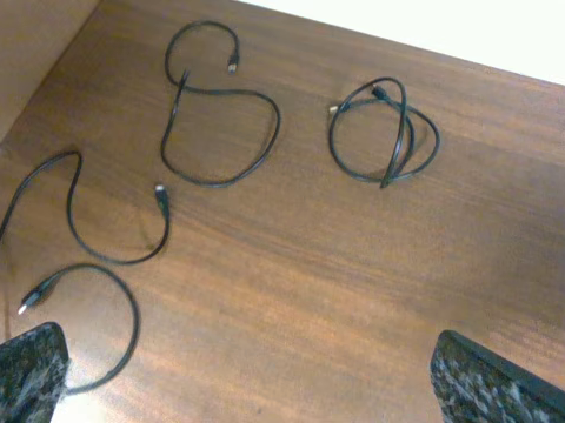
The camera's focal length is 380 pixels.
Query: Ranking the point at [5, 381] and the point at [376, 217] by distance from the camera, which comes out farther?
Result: point at [376, 217]
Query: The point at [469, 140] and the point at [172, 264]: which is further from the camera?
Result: point at [469, 140]
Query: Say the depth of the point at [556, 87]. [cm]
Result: 62.4
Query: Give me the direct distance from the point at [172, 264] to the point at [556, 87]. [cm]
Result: 64.6
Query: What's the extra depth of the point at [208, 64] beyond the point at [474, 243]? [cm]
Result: 10.5
